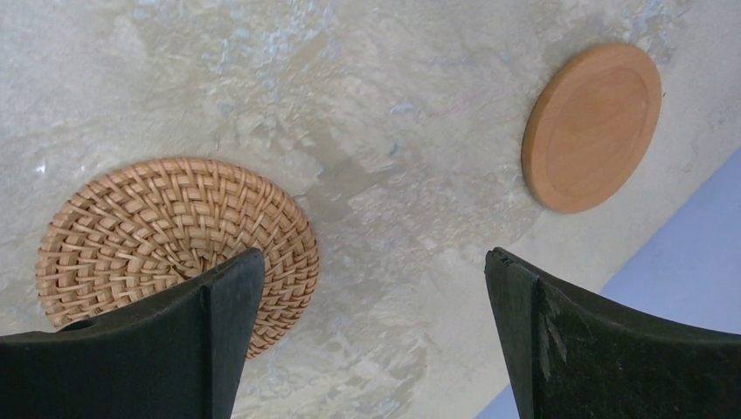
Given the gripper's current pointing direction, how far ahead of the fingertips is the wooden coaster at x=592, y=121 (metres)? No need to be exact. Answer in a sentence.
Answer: Counting only the direction the gripper points, the wooden coaster at x=592, y=121 is ahead of the jaw tips by 0.08 metres.
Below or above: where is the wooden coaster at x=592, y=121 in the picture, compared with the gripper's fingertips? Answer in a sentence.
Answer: In the picture, the wooden coaster at x=592, y=121 is above the gripper's fingertips.
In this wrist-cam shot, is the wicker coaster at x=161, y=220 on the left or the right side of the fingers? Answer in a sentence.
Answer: For alignment with the wicker coaster at x=161, y=220, the direction of travel is left.
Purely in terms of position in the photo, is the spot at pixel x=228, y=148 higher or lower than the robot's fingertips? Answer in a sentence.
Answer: The spot at pixel x=228, y=148 is higher in the photo.
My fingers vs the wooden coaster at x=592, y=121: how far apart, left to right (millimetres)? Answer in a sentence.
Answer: Compared with the fingertips, the wooden coaster at x=592, y=121 sits off to the side by 112 millimetres right.
